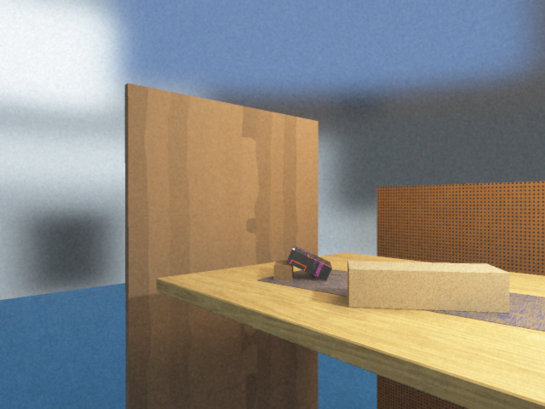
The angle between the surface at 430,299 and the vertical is 0 deg.
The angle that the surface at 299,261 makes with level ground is 90 deg.
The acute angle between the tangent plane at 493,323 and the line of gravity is 88 deg.
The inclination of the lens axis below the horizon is 0 deg.
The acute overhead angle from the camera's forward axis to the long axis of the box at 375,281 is 81 deg.
